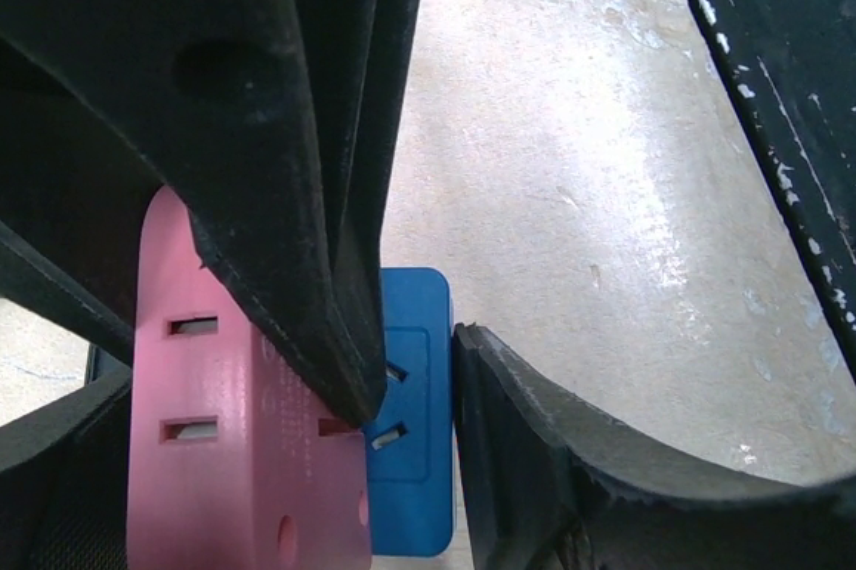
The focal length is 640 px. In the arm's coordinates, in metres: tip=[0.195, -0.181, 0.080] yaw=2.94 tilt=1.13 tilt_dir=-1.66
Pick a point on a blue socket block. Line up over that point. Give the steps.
Blue socket block: at (408, 431)
Spot straight below the gripper: (330, 342)
Error right in the picture ≈ 0.019 m
Error up in the picture ≈ -0.020 m
Picture right, in the arm's axes = (cos(yaw), sin(yaw)) = (cos(2.94), sin(2.94)) = (-0.980, 0.200)
Picture up, in the arm's axes = (-sin(yaw), cos(yaw)) = (-0.200, -0.980)
Move = error right × picture right + error up × picture up = 0.019 × (-0.980, 0.200) + (-0.020) × (-0.200, -0.980) = (-0.015, 0.023) m
New position = tip + move = (0.195, -0.181) + (-0.015, 0.023) = (0.180, -0.158) m
Length of the move = √((-0.015)² + 0.023²) = 0.027 m
Lined up before the move (within 0.02 m)? 0.027 ≥ 0.02, so no
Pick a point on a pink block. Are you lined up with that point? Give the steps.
Pink block: at (247, 473)
Spot straight below the gripper: (330, 342)
Error right in the picture ≈ 0.010 m (measured parallel to the ground, though from here the point appears left of the landing spot)
Error up in the picture ≈ -0.023 m
Picture right, in the arm's axes = (cos(yaw), sin(yaw)) = (cos(2.94), sin(2.94)) = (-0.980, 0.200)
Picture up, in the arm's axes = (-sin(yaw), cos(yaw)) = (-0.200, -0.980)
Move = error right × picture right + error up × picture up = 0.010 × (-0.980, 0.200) + (-0.023) × (-0.200, -0.980) = (-0.005, 0.025) m
New position = tip + move = (0.195, -0.181) + (-0.005, 0.025) = (0.190, -0.156) m
Length of the move = √((-0.005)² + 0.025²) = 0.025 m
Lined up (within 0.02 m)? 0.025 ≥ 0.02, so no
